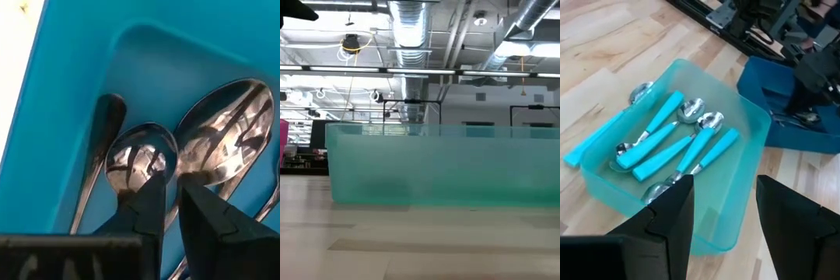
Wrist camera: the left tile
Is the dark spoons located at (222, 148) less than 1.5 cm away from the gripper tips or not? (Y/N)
N

